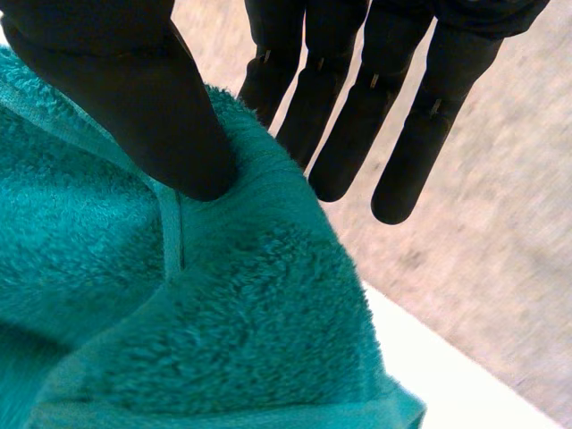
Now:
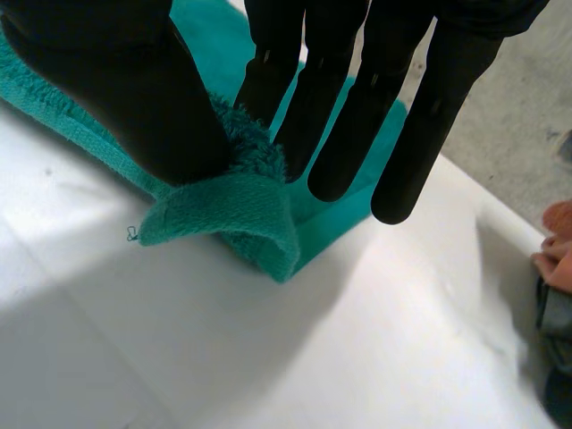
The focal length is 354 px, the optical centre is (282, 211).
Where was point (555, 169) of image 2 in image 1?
out of view
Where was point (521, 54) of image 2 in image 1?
[527, 249]
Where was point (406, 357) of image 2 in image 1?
out of view
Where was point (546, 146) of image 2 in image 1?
out of view
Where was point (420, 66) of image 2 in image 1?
[417, 255]
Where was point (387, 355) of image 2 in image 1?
out of view
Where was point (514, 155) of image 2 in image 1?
[544, 357]
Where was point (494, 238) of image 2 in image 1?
out of view
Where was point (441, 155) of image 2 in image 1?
[457, 351]
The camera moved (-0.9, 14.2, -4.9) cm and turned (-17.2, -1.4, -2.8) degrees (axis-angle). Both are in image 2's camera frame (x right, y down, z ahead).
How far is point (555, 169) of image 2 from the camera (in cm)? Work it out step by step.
In image 1: out of view, so can't triangulate
Estimated depth ≈ 48.1 cm
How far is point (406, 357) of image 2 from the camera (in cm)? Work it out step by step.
In image 1: out of view, so can't triangulate
Estimated depth ≈ 16.1 cm
